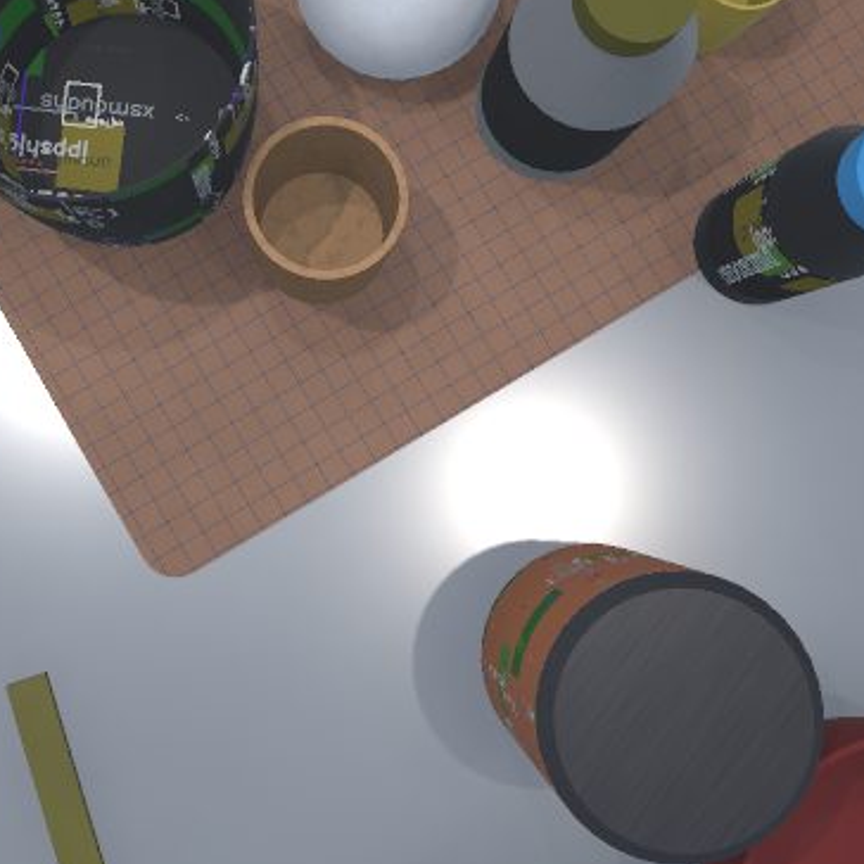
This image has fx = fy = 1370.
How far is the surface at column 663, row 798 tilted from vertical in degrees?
Roughly 90°.

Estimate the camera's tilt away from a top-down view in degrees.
Roughly 6°.

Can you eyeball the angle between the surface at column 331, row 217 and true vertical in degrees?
Roughly 90°.

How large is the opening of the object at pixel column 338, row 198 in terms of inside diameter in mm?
Roughly 42 mm.

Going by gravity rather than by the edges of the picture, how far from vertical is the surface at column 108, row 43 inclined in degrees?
Roughly 90°.

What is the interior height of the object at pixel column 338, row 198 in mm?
Roughly 66 mm.

